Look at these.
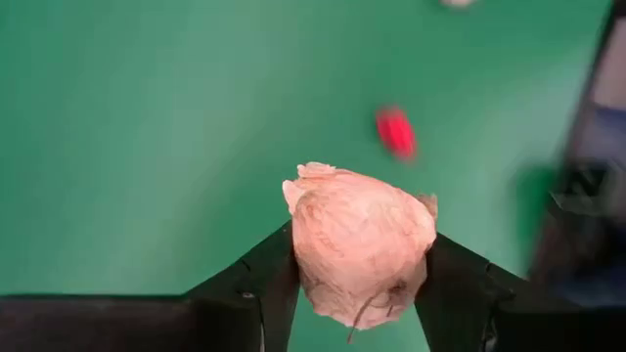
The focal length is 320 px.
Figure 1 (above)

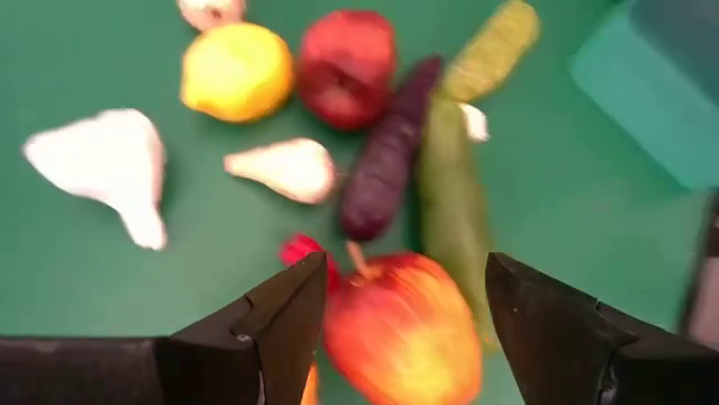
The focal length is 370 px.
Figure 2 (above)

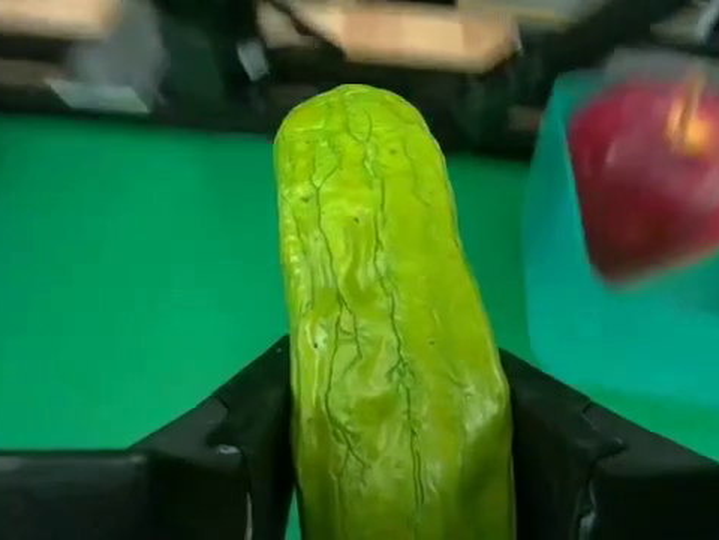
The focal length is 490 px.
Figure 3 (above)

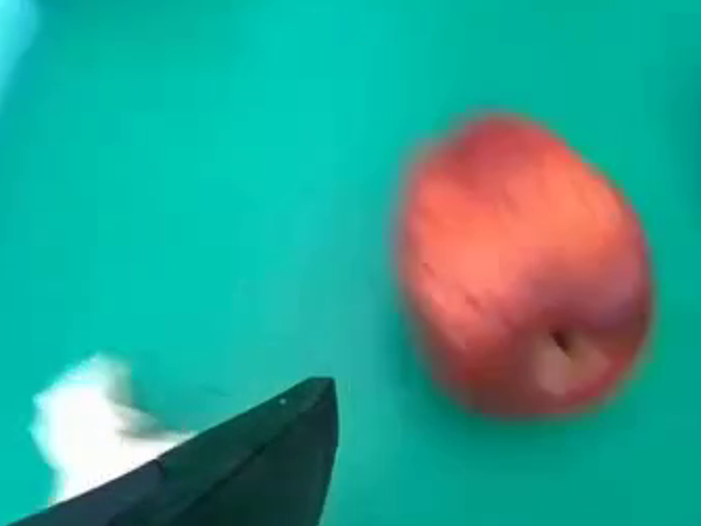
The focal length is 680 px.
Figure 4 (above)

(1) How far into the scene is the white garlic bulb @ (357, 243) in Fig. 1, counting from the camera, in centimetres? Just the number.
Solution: 7.9
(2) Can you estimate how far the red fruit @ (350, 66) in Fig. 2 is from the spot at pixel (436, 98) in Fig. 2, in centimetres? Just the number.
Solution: 7.3
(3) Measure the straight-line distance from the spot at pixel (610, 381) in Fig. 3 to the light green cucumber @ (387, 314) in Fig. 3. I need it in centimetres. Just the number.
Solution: 16.8
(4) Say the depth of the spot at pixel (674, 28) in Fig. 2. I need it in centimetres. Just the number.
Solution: 34.7
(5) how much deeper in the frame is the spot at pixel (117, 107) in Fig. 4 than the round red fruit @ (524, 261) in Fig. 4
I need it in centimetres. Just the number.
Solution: 8.6
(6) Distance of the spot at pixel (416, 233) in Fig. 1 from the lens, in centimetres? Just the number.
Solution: 8.2
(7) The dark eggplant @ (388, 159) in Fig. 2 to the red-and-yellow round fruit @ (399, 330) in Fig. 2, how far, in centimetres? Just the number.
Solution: 10.4
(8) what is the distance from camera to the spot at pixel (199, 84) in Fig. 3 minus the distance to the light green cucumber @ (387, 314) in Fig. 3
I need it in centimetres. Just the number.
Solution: 18.0
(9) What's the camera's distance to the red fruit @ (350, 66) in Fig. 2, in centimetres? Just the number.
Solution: 21.7
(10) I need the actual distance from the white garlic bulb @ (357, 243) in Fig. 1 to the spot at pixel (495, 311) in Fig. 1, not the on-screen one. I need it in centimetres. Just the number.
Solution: 3.2
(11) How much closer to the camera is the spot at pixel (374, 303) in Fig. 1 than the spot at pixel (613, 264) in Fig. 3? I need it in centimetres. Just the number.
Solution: 12.7
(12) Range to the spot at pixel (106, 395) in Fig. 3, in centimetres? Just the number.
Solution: 18.7
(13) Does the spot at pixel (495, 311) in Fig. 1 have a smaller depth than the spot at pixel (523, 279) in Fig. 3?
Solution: Yes
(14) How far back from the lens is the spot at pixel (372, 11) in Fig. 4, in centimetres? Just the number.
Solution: 25.9
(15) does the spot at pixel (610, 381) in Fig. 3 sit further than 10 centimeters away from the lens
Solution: Yes
